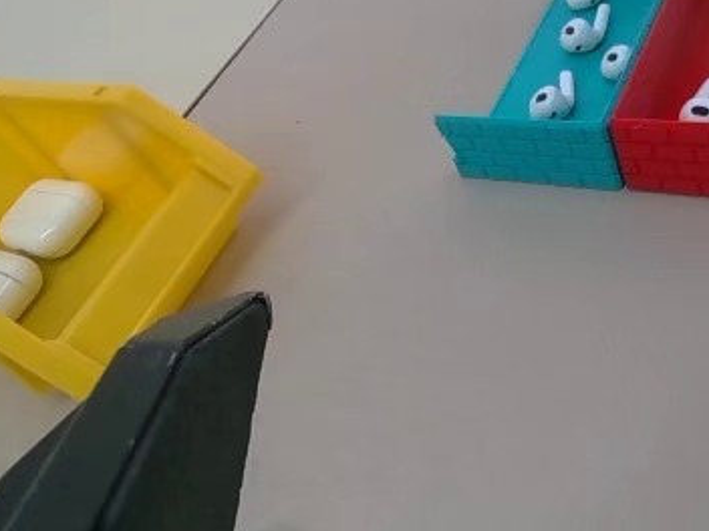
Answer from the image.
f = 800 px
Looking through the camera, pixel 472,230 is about 12.1 inches away.
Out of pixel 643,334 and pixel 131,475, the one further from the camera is pixel 643,334.
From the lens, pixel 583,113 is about 12.5 inches away.
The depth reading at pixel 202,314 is 3.7 inches.
